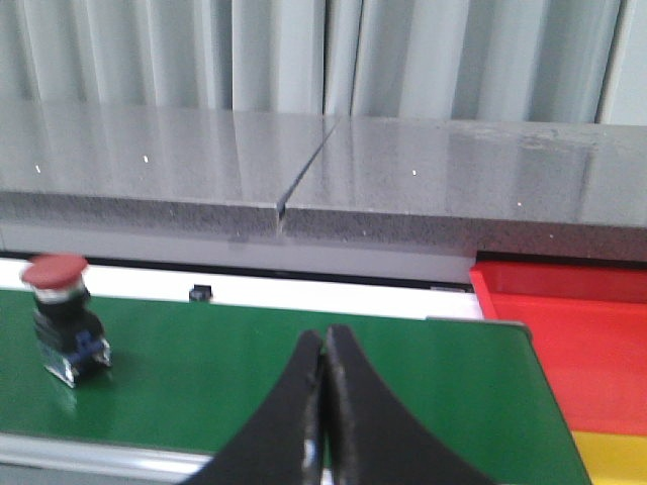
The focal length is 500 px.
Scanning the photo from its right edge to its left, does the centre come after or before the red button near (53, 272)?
before
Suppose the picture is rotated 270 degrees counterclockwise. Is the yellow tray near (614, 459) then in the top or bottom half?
bottom
